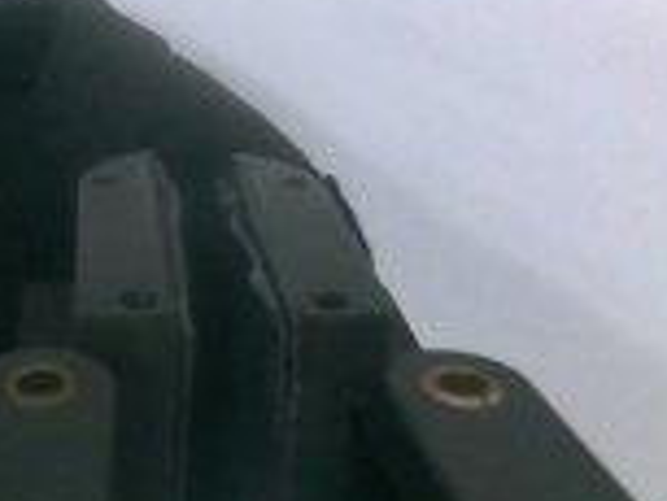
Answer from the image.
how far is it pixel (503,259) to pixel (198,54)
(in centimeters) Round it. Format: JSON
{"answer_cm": 6}
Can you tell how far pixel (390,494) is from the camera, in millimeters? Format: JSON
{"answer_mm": 74}
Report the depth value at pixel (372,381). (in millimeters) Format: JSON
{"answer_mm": 81}
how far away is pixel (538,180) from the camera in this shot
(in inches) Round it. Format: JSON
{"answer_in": 7}
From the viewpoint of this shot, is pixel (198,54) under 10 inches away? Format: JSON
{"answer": true}
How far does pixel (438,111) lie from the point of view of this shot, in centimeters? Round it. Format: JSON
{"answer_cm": 18}
